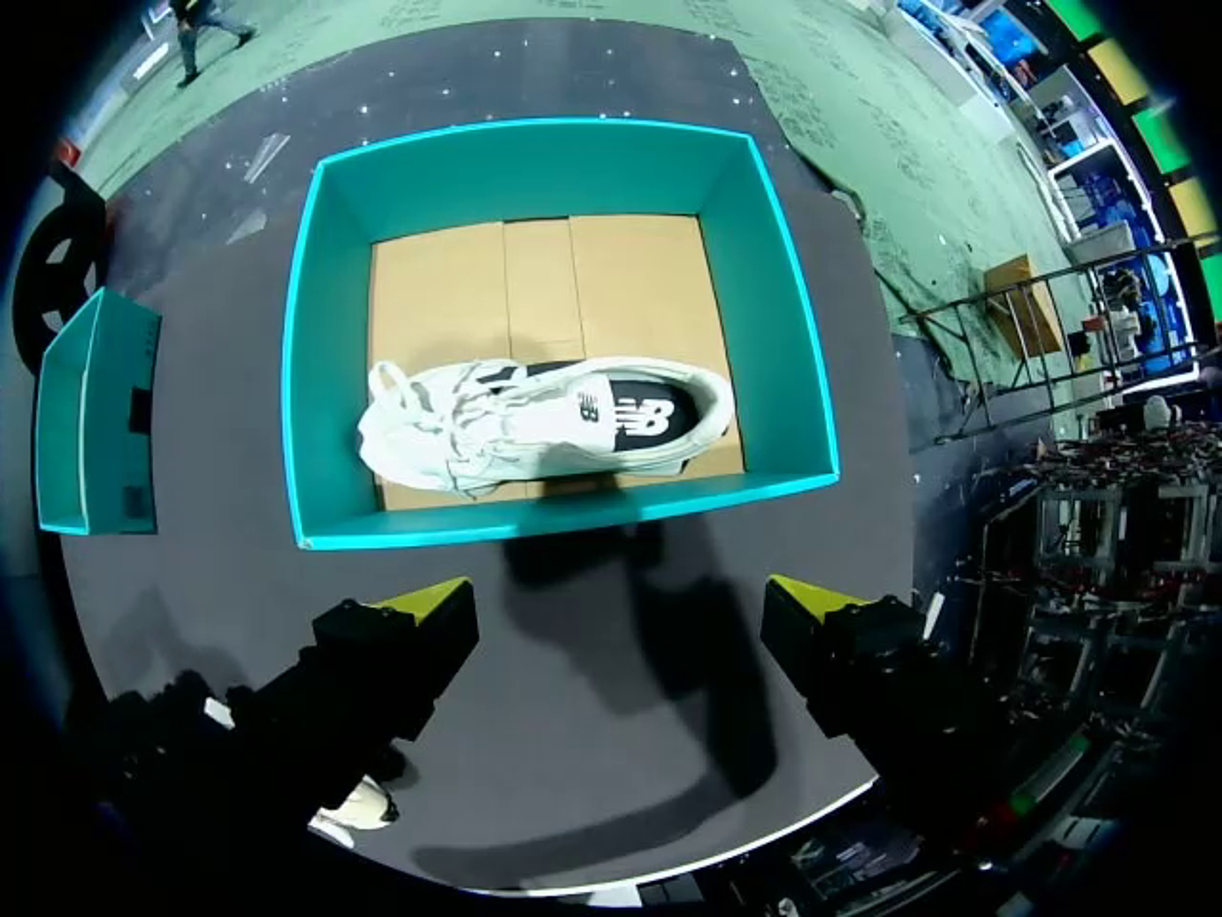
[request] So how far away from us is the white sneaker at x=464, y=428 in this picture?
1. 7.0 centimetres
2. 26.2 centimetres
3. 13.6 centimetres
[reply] 2
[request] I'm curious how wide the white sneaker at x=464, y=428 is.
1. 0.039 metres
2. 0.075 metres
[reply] 2
